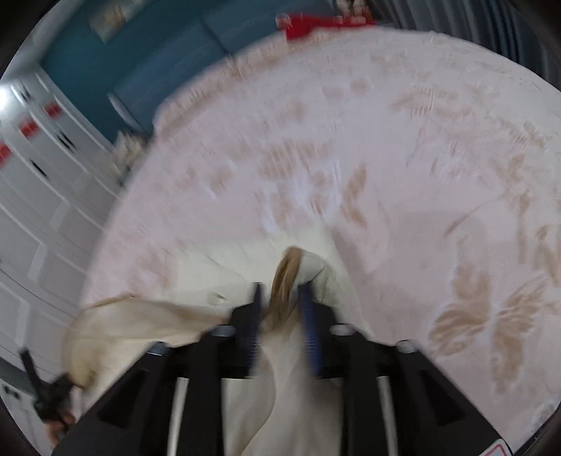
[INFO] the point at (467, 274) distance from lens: 12.2 cm
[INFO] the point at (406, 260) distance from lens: 15.7 cm
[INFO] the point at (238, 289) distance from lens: 22.6 cm
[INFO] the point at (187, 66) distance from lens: 110.7 cm
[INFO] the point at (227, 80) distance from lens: 100.4 cm
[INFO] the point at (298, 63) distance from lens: 67.4 cm
